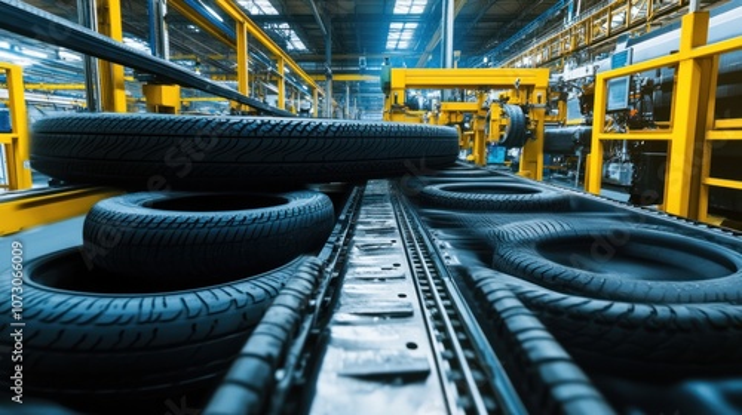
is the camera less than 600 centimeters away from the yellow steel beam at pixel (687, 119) Yes
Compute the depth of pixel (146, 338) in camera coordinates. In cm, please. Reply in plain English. About 139 centimeters from the camera.
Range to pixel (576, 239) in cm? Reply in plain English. Depth: 192 centimeters.
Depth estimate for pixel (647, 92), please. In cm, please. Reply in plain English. Somewhere near 435 centimeters.
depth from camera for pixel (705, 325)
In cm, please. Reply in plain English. Maybe 135 centimeters.
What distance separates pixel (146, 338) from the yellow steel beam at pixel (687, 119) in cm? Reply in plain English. Around 320 centimeters, point to point.
